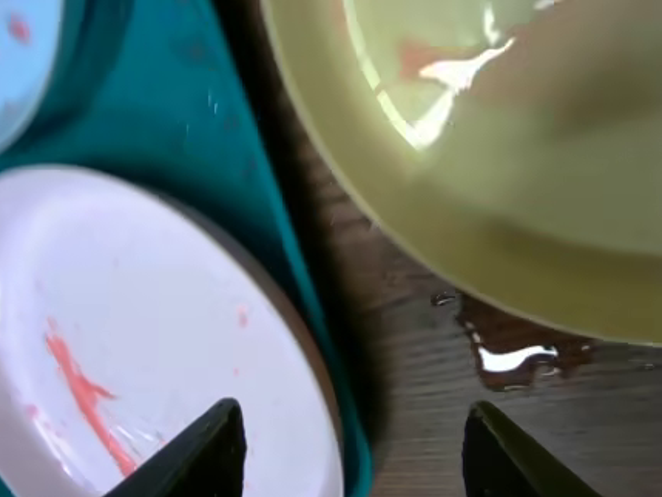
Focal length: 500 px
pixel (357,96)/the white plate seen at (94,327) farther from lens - the white plate seen at (94,327)
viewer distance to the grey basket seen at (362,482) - can't see any grey basket
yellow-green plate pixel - (604,142)
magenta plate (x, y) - no magenta plate visible
